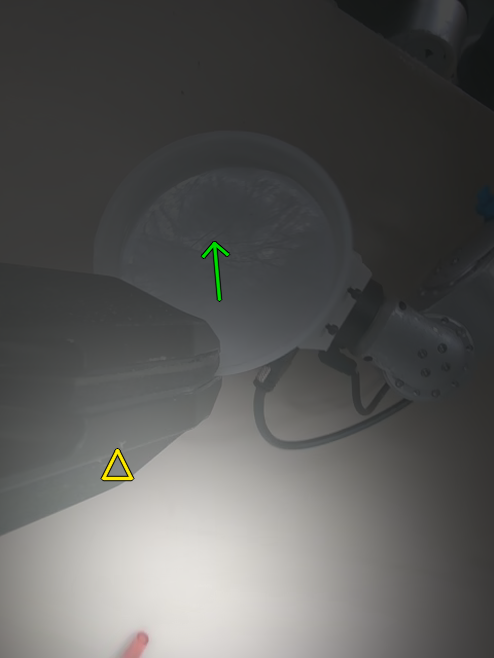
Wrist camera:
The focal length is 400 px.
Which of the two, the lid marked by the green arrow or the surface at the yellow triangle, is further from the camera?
The lid marked by the green arrow.
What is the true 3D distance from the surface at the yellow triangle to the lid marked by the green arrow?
6.9cm.
